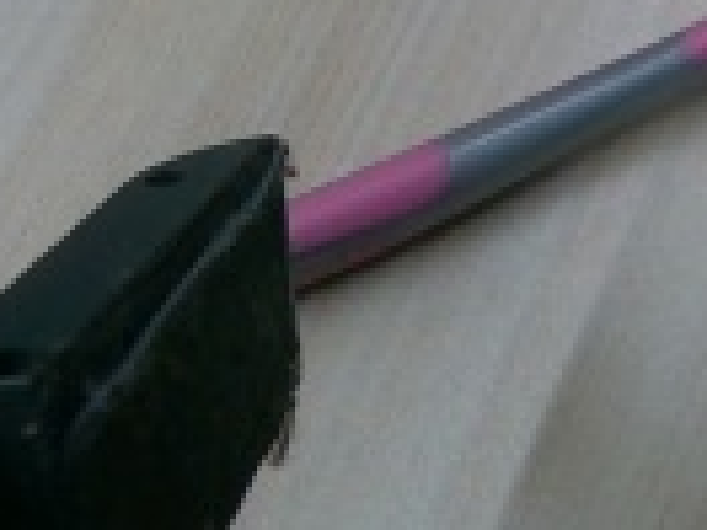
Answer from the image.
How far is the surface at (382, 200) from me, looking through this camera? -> 141 millimeters
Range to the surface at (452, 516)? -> 139 millimeters
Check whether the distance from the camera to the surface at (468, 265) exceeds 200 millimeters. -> No
